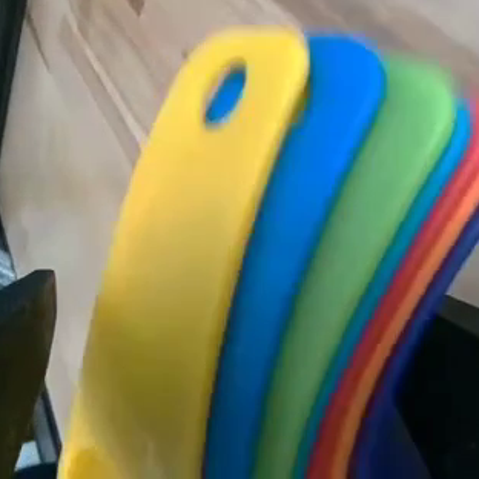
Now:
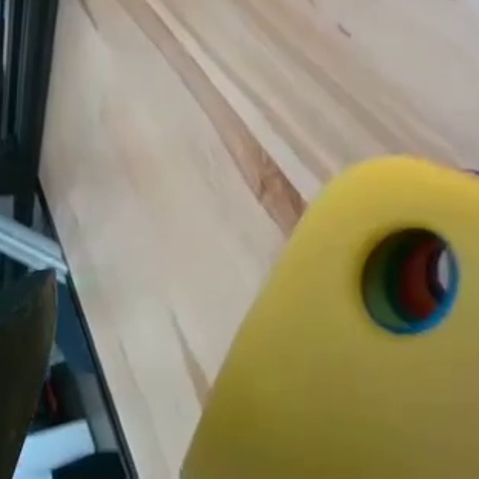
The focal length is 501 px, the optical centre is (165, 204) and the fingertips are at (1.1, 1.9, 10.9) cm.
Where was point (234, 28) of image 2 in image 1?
[146, 91]
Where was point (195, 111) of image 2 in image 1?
[118, 150]
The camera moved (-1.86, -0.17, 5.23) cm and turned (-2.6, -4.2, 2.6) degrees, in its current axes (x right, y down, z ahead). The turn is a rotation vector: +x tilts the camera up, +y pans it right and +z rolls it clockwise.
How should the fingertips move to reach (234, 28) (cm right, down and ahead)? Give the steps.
Same point in image 1: (146, 91)
Lens distortion: small
With the camera's turn undone = (146, 91) rotated by (2.6, 4.2, -2.6) degrees = (177, 67)
Shift in x = 177 - 234 = -57 px
Pixels from centre = 177 - 165 = 12 px
Depth = (focal length · move right - pixels from centre · move ahead) / shift = (501 · (-1.86) - 12 · 5.23) / (-57) = (-931.86 - 62.76) / (-57) = -994.62 / (-57) = 17.4 cm
Right of the camera = (x - centre x) · depth / focal length = (234 - 165) · 17.4 / 501 = 2.4 cm
Down from the camera = (y - centre y) · depth / focal length = (28 - 204) · 17.4 / 501 = -6.1 cm
From the fingertips = (right, down, depth) - fingertips = (2.4, -6.1, 17.4) - (1.1, 1.9, 10.9) = (1.3, -8.0, 6.5) cm
If I closed now, would that point be between the fingertips? no
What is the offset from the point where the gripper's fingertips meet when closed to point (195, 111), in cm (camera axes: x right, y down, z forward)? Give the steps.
Same point in image 1: (118, 150)
Lens distortion: small
With the camera's turn undone = (118, 150) rotated by (2.6, 4.2, -2.6) degrees = (152, 129)
Shift in x = 152 - 195 = -43 px
Pixels from centre = 152 - 165 = -13 px
Depth = (focal length · move right - pixels from centre · move ahead) / shift = (501 · (-1.86) - (-13) · 5.23) / (-43) = (-931.86 - (-67.99)) / (-43) = -863.87 / (-43) = 20.1 cm
Right of the camera = (x - centre x) · depth / focal length = (195 - 165) · 20.1 / 501 = 1.2 cm
Down from the camera = (y - centre y) · depth / focal length = (111 - 204) · 20.1 / 501 = -3.7 cm
From the fingertips = (right, down, depth) - fingertips = (1.2, -3.7, 20.1) - (1.1, 1.9, 10.9) = (0.1, -5.6, 9.2) cm
If I closed now, would that point be between the fingertips? no
